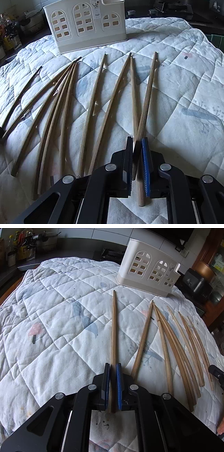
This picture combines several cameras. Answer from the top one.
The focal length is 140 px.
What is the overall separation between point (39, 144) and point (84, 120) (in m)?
0.070

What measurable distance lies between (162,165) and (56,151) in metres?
0.129

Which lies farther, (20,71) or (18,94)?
(20,71)

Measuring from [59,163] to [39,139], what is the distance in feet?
0.178

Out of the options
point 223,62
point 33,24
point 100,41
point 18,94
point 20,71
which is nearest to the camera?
point 223,62

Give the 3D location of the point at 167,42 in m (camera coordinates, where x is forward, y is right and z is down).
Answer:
(0.286, 0.130, -0.172)

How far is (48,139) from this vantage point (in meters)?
0.163

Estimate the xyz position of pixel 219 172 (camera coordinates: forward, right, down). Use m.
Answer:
(0.101, 0.108, 0.066)

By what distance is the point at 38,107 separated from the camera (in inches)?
8.48

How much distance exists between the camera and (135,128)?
6.17 inches

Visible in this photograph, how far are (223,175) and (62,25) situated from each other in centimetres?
41.0

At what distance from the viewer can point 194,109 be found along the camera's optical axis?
15.6 cm

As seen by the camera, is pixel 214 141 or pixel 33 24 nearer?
pixel 214 141

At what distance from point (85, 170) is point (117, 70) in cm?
17.2

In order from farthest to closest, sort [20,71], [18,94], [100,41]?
[20,71] > [100,41] > [18,94]

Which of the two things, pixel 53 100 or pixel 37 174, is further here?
pixel 53 100

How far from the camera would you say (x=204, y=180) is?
5.5cm

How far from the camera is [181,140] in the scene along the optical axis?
135 mm

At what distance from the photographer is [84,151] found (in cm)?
14.8

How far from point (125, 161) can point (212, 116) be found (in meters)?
0.135

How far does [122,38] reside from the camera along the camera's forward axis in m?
0.313

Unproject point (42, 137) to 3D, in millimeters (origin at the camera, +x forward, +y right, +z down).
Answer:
(166, -94, 34)

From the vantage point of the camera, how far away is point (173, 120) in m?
0.154
